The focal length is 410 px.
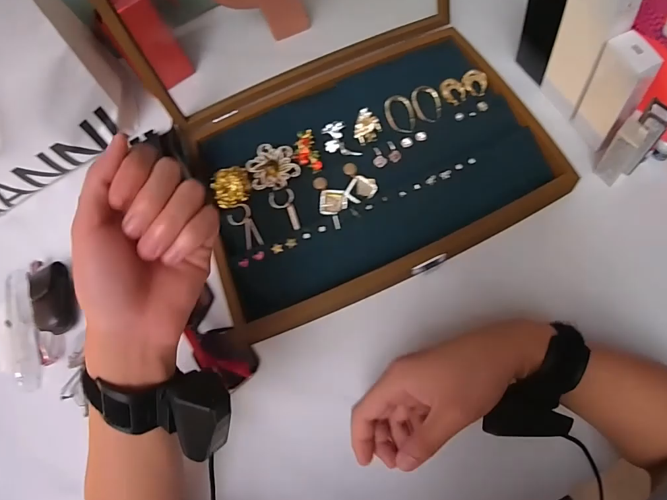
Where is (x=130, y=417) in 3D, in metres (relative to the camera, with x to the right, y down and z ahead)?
(-0.119, 0.105, 0.209)

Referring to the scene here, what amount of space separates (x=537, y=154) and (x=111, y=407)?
1.401ft

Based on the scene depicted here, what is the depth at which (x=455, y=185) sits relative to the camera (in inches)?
14.45

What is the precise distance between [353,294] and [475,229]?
0.123 m

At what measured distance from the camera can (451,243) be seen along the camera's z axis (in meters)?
0.348

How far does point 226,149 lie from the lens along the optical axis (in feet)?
1.390

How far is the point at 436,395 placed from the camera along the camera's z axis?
0.253 m

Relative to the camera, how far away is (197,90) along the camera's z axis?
505 millimetres

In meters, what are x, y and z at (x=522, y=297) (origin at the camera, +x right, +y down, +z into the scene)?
(0.187, 0.052, 0.373)

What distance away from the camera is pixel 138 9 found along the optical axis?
1.282 ft

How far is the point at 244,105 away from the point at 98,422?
36.0 cm

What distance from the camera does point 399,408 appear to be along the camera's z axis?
1.001 feet

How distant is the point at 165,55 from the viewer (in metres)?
0.466

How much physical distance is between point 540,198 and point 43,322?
0.556 meters

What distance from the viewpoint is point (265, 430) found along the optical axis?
0.351m

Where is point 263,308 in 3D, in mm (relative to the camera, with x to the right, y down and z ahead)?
(-61, 52, 351)

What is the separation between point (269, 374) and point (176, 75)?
1.367 feet

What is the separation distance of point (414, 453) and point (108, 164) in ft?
0.868
